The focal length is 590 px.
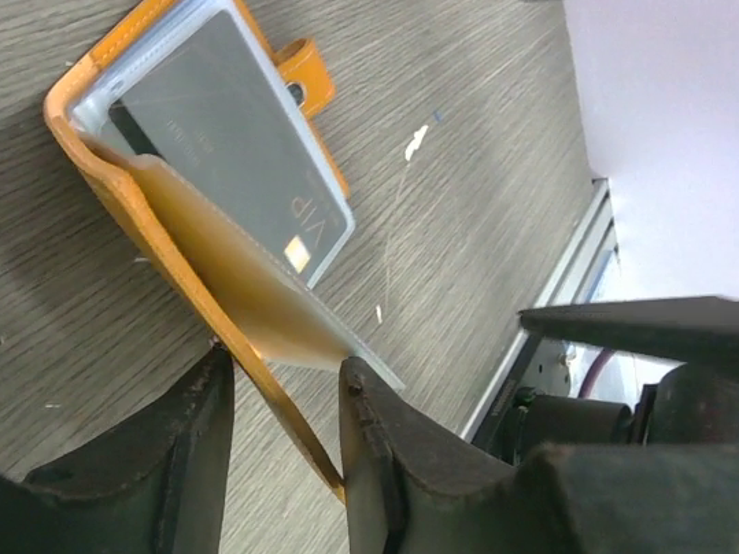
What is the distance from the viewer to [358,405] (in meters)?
0.105

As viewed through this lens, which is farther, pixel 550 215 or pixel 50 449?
pixel 550 215

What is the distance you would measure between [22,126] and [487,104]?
11.37 inches

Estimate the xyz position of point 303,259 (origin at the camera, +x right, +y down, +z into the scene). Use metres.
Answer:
(-0.023, -0.006, 0.202)

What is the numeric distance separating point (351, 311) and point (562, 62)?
0.341 m

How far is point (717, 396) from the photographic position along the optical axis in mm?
313

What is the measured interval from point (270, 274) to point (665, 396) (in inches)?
10.99

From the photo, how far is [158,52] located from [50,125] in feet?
0.118

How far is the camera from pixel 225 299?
0.126 metres

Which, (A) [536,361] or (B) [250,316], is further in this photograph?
(A) [536,361]

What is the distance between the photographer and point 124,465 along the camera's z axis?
7.3cm

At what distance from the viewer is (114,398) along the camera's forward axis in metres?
0.157

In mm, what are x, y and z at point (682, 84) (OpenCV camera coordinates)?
(254, -158, 525)

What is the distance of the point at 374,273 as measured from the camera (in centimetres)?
26.7

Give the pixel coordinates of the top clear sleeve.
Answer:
(232, 132)

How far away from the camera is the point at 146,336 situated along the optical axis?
16.6cm

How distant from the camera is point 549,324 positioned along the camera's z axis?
0.172 m
